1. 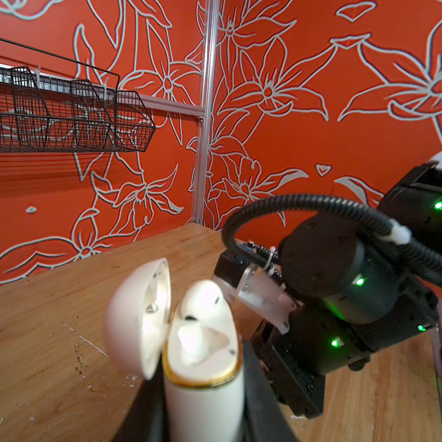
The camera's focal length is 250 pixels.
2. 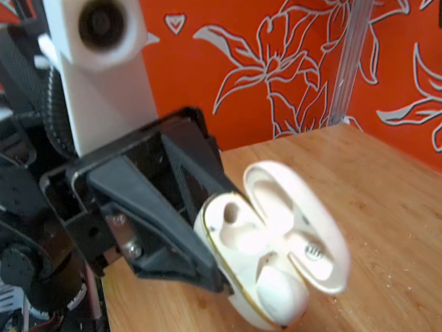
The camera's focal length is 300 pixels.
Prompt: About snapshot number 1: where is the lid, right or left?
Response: left

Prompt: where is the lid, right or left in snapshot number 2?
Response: right

